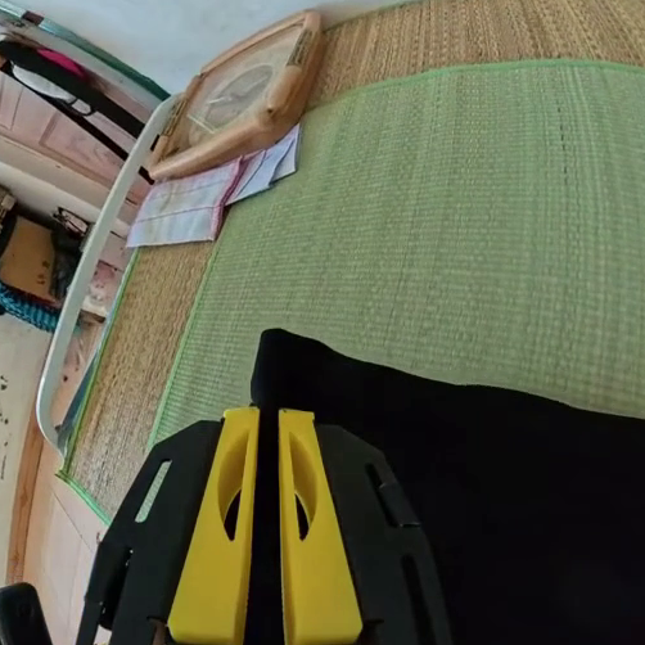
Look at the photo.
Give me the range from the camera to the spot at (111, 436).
Approx. 0.635m.
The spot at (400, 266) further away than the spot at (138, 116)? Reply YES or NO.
NO.
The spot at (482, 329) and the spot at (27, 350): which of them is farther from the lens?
The spot at (27, 350).
